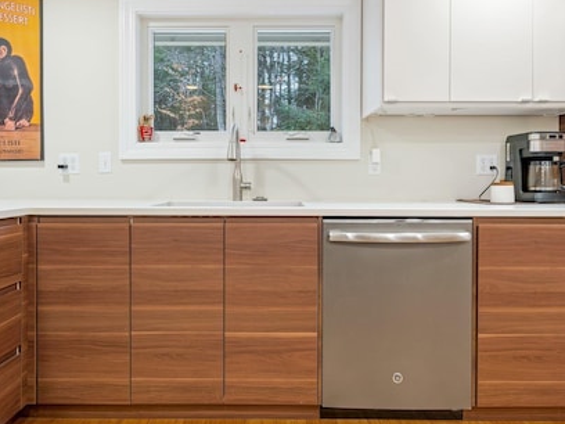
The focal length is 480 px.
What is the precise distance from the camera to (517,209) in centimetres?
192

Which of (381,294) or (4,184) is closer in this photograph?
(381,294)

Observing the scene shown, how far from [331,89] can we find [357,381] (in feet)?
5.04

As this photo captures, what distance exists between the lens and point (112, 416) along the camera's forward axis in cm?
212

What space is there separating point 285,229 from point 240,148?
75 centimetres

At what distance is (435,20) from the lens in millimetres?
2079

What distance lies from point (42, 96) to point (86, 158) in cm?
41

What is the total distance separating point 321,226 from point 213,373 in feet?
2.44

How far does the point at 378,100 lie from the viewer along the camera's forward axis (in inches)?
86.7

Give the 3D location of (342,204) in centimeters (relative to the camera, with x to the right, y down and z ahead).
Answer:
(28, -4, 217)

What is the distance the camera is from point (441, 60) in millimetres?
2097

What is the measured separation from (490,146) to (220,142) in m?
1.47

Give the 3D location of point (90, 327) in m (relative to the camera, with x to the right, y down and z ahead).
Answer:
(-0.78, 0.47, 2.02)

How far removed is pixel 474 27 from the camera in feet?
6.83

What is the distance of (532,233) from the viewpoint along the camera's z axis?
1909mm

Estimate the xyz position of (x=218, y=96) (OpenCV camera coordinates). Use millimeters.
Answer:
(-362, -658, 2695)

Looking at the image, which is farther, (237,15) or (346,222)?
(237,15)

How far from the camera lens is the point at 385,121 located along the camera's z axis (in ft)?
8.36

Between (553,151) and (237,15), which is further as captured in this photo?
(237,15)

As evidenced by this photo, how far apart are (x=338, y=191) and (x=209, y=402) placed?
121 centimetres

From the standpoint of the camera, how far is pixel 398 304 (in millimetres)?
1951
